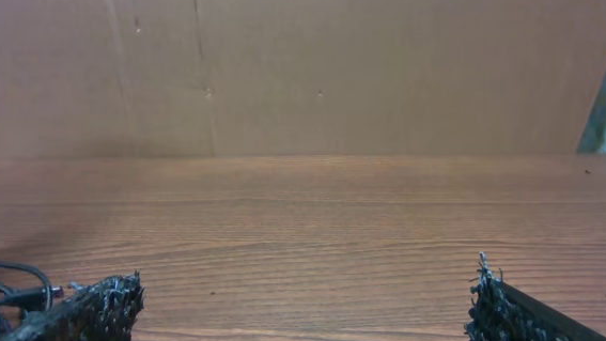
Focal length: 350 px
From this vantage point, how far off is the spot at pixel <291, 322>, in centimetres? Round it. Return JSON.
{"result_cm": 31}

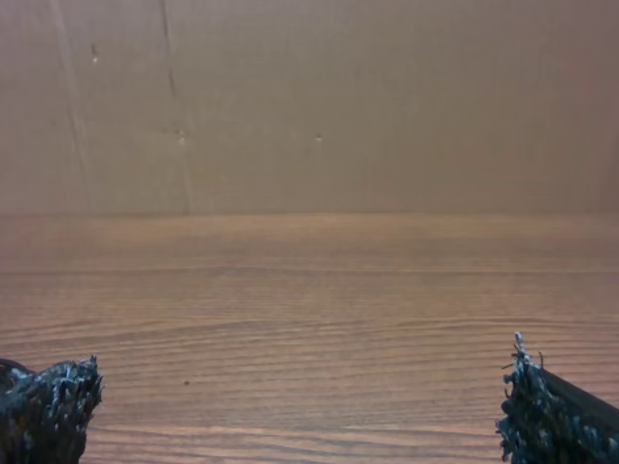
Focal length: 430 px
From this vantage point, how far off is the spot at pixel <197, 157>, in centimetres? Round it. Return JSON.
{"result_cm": 61}

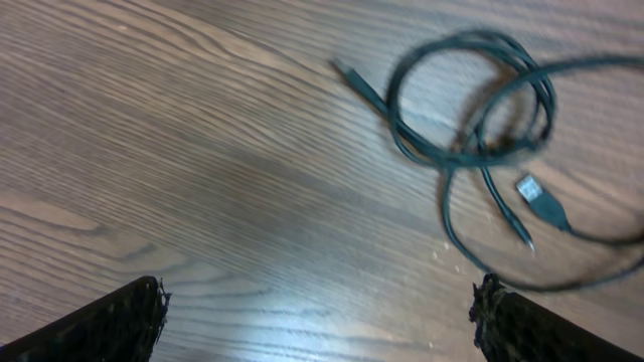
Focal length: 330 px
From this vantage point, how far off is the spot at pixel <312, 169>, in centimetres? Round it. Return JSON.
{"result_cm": 23}

